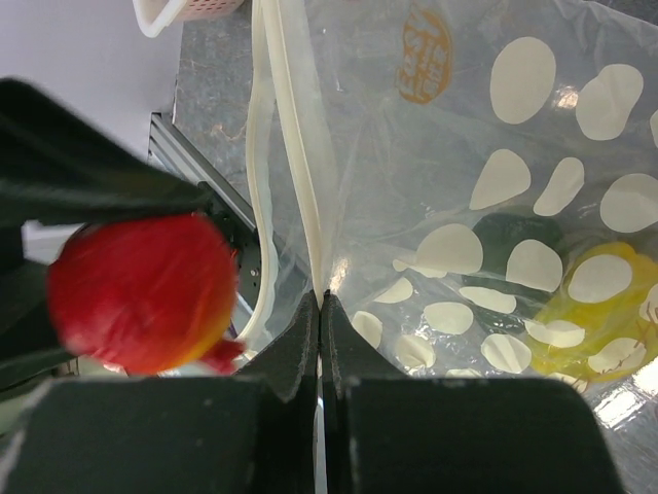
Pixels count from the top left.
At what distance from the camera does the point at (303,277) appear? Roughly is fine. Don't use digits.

forty-nine centimetres

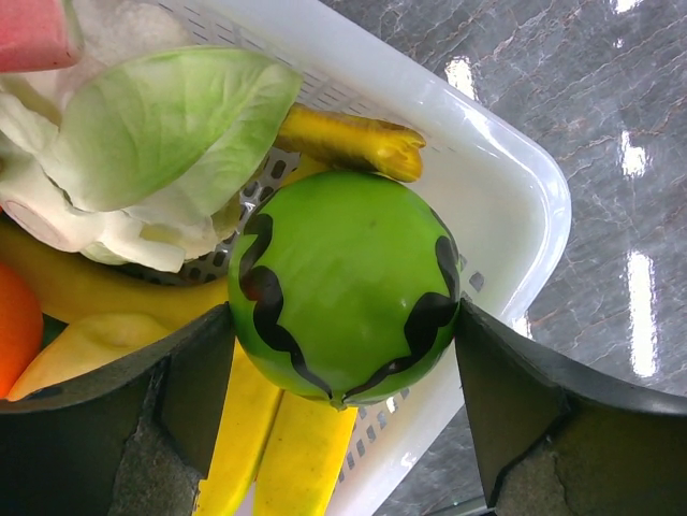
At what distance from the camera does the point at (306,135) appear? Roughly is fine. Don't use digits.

thirteen centimetres

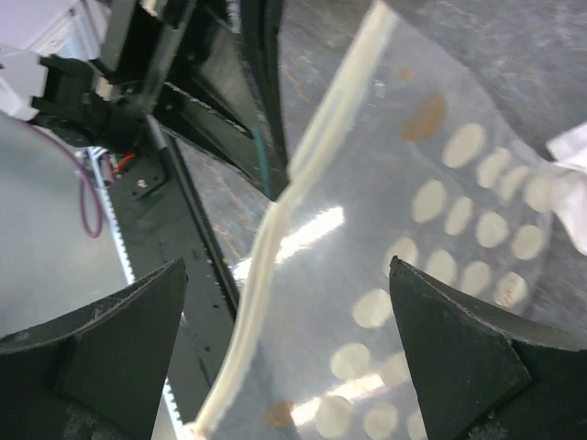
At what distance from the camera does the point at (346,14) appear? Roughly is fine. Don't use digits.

forty-four centimetres

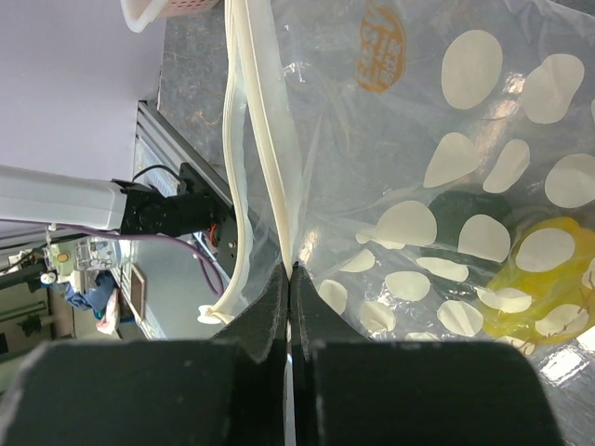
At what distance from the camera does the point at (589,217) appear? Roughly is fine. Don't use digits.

twenty-two centimetres

